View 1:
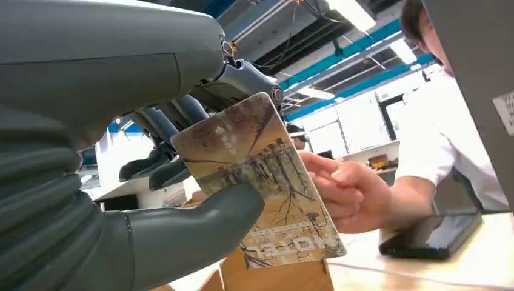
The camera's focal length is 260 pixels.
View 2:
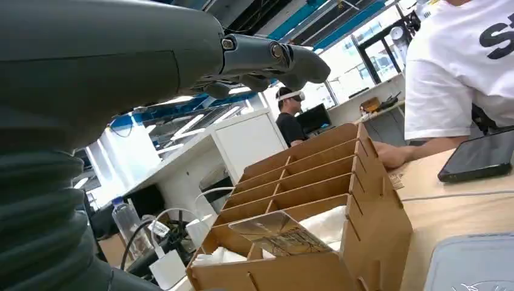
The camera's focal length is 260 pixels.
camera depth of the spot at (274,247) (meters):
0.20
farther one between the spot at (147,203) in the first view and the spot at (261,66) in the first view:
spot at (261,66) in the first view
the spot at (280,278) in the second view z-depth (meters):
0.21
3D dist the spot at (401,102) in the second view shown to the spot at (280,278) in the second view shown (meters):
2.27
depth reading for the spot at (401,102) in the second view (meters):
2.12
